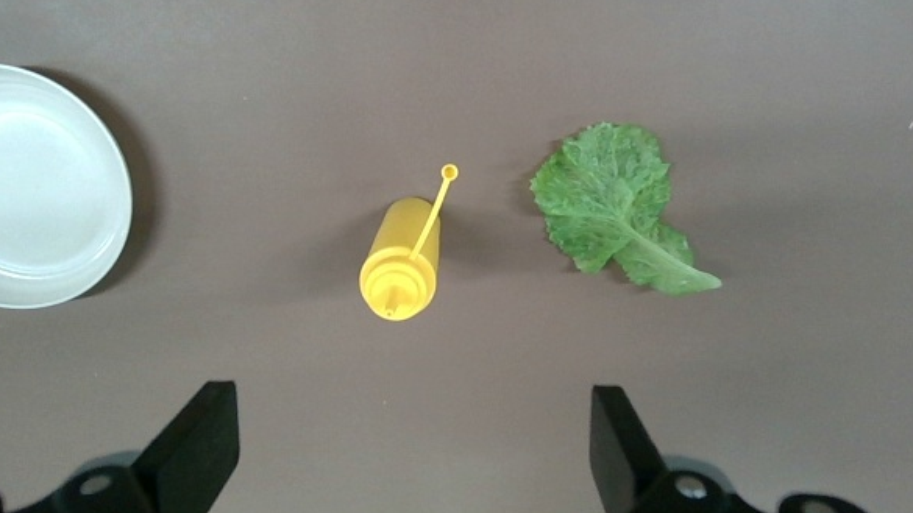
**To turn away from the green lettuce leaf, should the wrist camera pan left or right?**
left

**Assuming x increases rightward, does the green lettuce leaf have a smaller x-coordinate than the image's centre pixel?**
no

